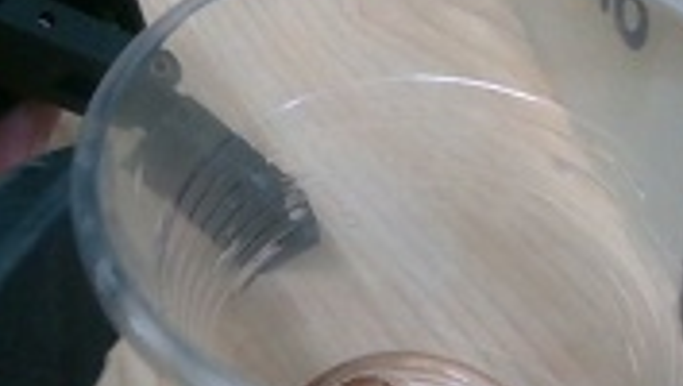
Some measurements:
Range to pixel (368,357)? ~150 millimeters
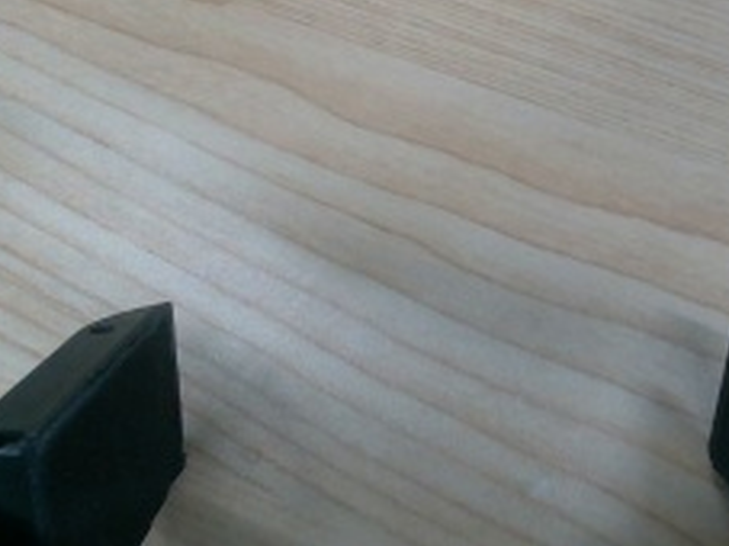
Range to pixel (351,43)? ~145 millimeters
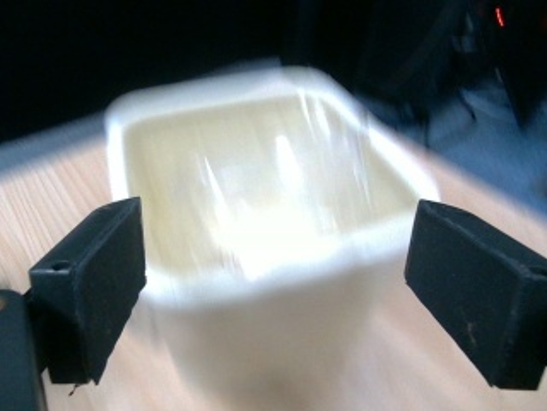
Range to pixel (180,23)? ~1226 millimeters
